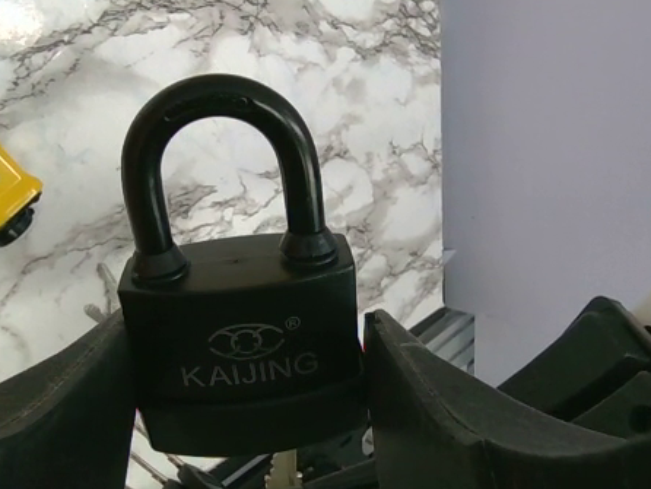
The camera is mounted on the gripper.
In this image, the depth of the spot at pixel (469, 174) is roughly 63.9 cm.
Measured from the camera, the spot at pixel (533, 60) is 56.3 cm away.
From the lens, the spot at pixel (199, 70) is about 35.8 cm away.
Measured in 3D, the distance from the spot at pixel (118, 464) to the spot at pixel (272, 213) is 32.3 cm.
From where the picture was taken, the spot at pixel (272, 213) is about 42.9 cm away.
